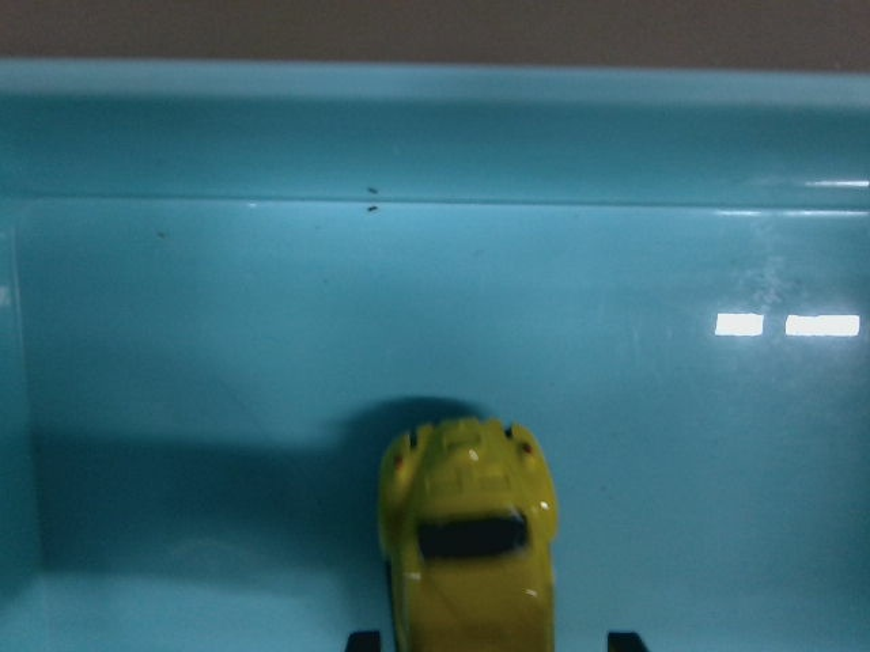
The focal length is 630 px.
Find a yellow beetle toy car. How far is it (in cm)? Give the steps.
Position in the image: (466, 515)
Endpoints: (379, 535), (553, 535)
Apparent size = 553 - 379 = 174 px
Real size ~ 4.1 cm
Distance = focal length * real size / apparent size = 630 * 4.1 / 174 = 14.8 cm
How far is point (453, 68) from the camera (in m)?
0.17
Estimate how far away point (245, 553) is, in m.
0.19
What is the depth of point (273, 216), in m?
0.17
